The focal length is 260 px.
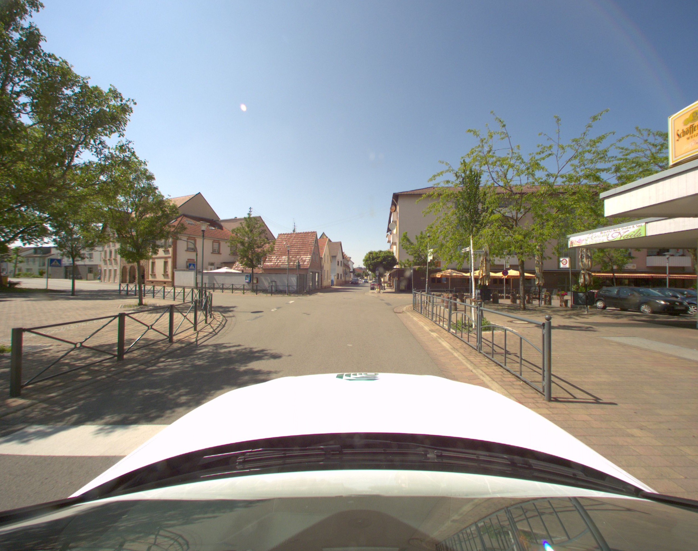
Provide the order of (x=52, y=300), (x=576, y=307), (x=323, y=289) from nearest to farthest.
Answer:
(x=576, y=307) → (x=52, y=300) → (x=323, y=289)

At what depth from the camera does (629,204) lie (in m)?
4.66

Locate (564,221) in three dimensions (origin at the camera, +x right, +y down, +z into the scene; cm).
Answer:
(970, -241, 1202)

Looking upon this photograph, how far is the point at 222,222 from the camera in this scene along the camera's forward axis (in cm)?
4518

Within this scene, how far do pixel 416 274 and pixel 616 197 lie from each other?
27.9 meters

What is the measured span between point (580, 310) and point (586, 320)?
13.0 feet

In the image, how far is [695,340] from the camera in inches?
231

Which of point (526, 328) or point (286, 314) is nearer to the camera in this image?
point (526, 328)

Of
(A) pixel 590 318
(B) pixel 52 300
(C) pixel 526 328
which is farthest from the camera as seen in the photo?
(B) pixel 52 300

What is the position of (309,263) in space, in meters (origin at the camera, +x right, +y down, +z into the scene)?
(-5.26, -1.24, 31.13)

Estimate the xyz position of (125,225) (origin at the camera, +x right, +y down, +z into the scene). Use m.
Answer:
(-12.12, -2.56, 13.84)

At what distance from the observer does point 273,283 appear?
89.4 ft

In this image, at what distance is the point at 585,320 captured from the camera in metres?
8.78

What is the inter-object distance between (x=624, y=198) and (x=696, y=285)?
20.5ft

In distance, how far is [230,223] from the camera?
44425mm

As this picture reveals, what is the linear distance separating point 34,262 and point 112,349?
113 metres

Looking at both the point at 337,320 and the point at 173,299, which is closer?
the point at 337,320

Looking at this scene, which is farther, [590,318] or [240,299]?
[240,299]

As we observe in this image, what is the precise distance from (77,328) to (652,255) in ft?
157

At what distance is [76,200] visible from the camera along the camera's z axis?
6084 mm

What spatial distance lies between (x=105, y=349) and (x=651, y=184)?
36.4ft

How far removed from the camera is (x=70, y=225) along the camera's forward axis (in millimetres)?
18853

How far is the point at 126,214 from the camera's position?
14.6m
